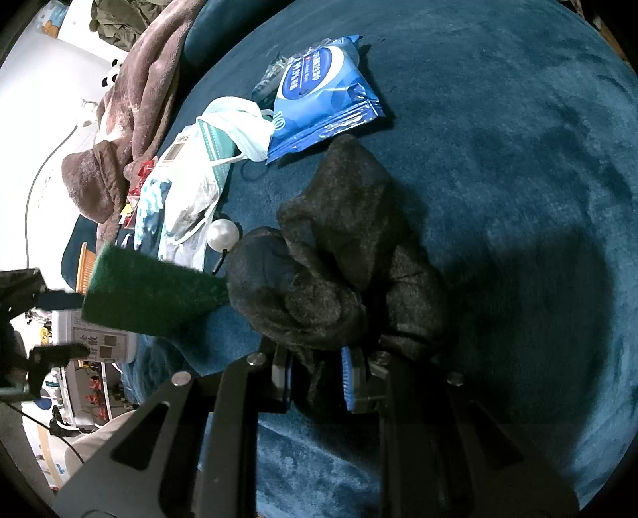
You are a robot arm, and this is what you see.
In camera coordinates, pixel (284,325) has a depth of 8.1cm.
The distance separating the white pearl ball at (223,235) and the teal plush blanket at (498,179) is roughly 16.1cm.
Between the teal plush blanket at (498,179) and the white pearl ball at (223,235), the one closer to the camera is the teal plush blanket.
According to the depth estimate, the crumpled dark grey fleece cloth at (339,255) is 8.5cm from the camera.
